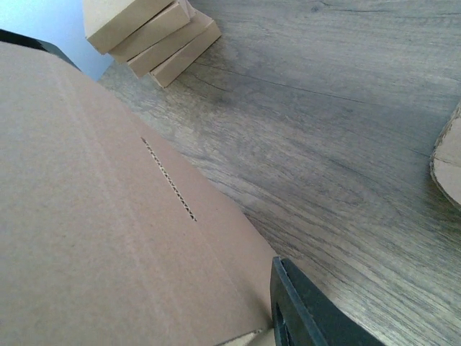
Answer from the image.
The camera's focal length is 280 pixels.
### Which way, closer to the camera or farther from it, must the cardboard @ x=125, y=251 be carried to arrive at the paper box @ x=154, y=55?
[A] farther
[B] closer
A

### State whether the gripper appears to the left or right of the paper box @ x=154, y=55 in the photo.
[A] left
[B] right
B

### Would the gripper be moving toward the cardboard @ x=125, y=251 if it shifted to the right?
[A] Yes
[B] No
B

